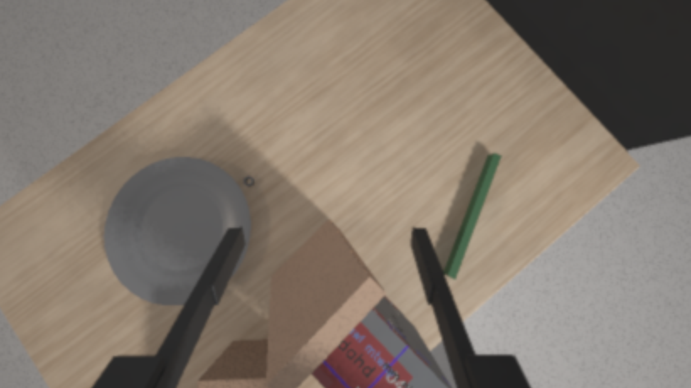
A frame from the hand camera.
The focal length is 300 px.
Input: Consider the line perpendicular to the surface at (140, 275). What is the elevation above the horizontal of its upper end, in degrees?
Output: Approx. 77°.
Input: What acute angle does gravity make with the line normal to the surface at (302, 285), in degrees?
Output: Approx. 72°.
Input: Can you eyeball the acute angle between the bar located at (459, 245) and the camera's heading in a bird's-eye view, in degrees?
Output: Approx. 28°.
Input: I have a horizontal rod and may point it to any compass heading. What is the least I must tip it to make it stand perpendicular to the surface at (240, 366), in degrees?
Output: Approx. 0°.
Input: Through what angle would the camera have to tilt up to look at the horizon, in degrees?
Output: Approx. 86°.
